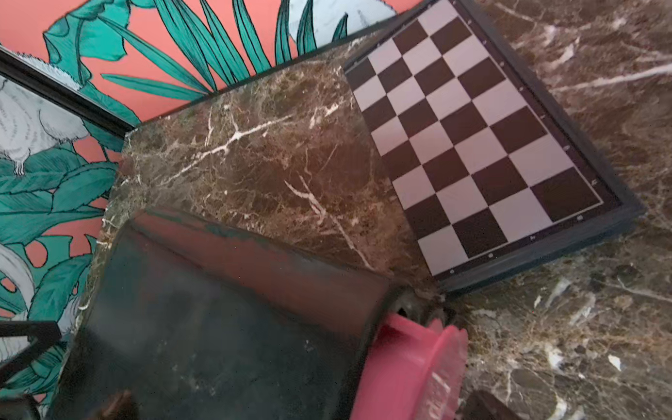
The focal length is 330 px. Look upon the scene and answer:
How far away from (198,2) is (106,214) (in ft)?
1.394

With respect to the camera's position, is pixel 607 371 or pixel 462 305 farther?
pixel 462 305

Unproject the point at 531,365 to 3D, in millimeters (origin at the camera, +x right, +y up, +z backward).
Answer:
(134, -102, -243)

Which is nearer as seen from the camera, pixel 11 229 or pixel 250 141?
pixel 250 141

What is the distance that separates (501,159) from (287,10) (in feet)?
1.076

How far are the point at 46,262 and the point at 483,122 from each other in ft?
2.409

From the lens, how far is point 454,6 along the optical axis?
1.049ft

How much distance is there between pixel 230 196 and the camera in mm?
444

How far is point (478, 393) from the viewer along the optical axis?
0.094m

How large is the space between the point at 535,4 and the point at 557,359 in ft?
0.934

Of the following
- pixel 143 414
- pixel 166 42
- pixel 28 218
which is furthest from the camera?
pixel 28 218

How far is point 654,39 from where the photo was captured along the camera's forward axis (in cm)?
27.6

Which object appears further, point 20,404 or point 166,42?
point 166,42

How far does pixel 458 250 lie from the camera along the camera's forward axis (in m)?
0.253

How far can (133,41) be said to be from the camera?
0.486 metres

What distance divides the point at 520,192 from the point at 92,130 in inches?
30.75

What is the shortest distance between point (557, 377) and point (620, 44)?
0.240 m

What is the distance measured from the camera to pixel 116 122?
2.202 ft

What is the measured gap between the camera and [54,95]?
578 mm

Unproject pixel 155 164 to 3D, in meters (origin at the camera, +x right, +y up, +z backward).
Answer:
(-0.335, 0.077, -0.566)

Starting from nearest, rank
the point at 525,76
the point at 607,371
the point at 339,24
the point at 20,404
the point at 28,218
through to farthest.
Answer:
the point at 20,404 < the point at 607,371 < the point at 525,76 < the point at 339,24 < the point at 28,218

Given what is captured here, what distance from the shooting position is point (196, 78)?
1.815ft

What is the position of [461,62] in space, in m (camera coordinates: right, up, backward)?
(0.105, 0.118, -0.300)
